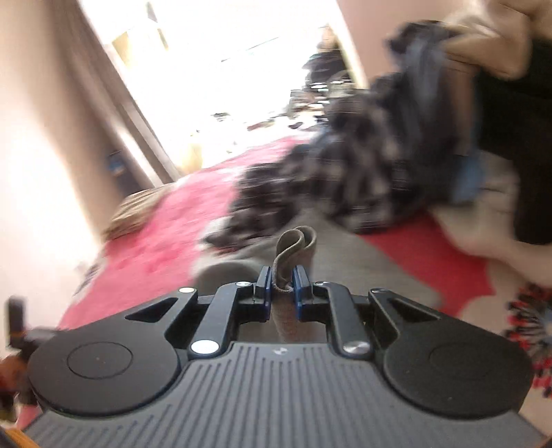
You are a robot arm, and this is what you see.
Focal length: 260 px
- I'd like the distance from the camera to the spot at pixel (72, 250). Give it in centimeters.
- 114.6 centimetres.
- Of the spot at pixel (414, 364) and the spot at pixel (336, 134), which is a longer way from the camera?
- The spot at pixel (336, 134).
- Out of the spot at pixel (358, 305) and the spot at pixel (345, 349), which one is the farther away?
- The spot at pixel (358, 305).
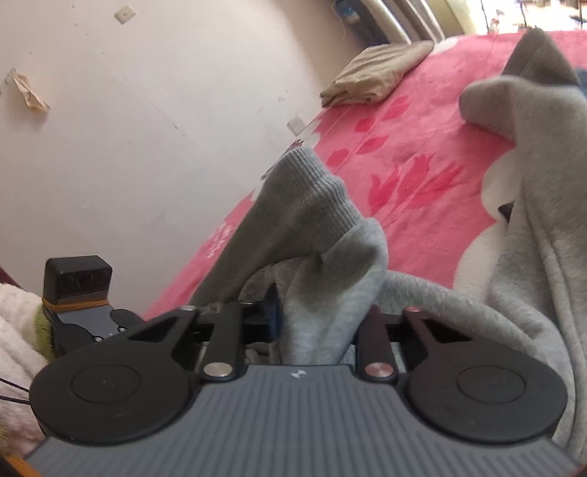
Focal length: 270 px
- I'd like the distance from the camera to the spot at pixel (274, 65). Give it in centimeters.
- 109.4 centimetres.
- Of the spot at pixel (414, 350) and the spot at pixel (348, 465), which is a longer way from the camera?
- The spot at pixel (414, 350).
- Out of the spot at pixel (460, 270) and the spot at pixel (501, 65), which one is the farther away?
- The spot at pixel (501, 65).
